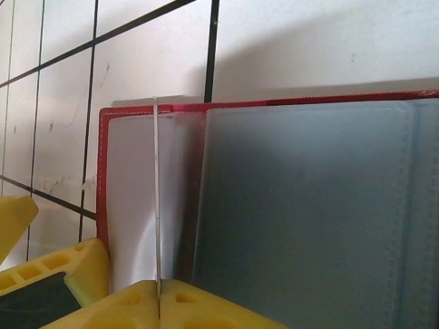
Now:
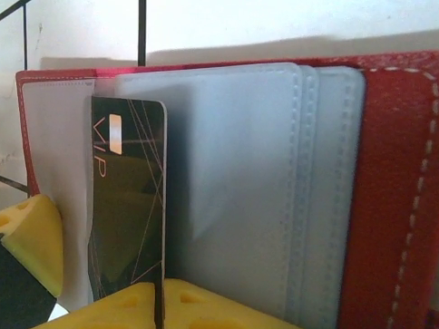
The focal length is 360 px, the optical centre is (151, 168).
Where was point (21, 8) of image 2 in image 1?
[89, 49]
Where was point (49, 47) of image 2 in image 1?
[115, 84]
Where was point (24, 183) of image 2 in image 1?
[79, 205]
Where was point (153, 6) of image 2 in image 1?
[221, 58]
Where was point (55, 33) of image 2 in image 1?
[122, 72]
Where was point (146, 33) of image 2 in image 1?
[213, 80]
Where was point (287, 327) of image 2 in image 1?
on the gripper
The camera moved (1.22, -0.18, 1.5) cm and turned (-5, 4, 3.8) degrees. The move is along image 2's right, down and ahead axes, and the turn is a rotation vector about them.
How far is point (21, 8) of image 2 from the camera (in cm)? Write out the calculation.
In image 1: (89, 49)
Lens distortion: small
With the camera's turn undone = (89, 49) rotated by (5, -4, -3.8) degrees = (51, 16)
Parallax in x = 51 - 21 = 30 px
Pixels from centre = 51 - 151 = -100 px
Depth = (focal length * move right - pixels from centre * move ahead) / parallax = (360 * 1.22 - (-100) * 1.5) / 30 = (439.2 - (-150)) / 30 = 589.2 / 30 = 19.6 cm
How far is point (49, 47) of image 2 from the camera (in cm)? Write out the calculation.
In image 1: (115, 84)
Lens distortion: small
With the camera's turn undone = (115, 84) rotated by (5, -4, -3.8) degrees = (81, 53)
Parallax in x = 81 - 49 = 32 px
Pixels from centre = 81 - 151 = -70 px
Depth = (focal length * move right - pixels from centre * move ahead) / parallax = (360 * 1.22 - (-70) * 1.5) / 32 = (439.2 - (-105)) / 32 = 544.2 / 32 = 17.0 cm
